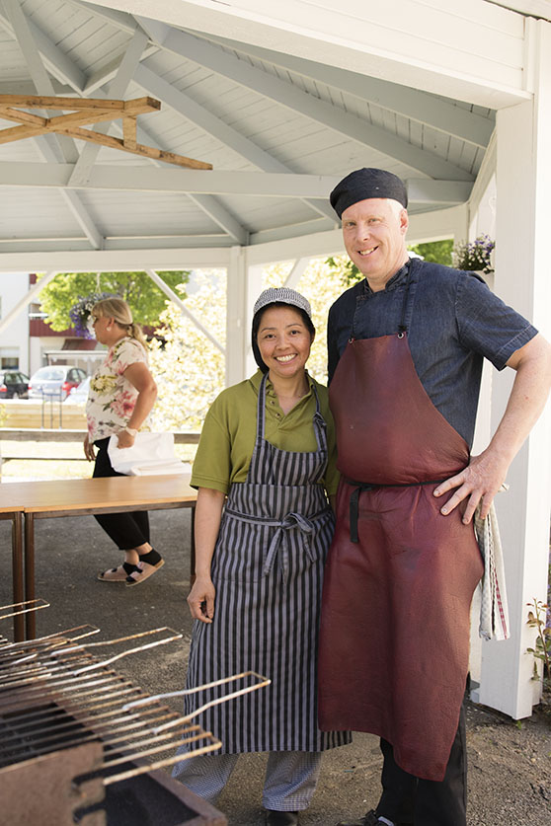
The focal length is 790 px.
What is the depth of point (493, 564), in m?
2.172
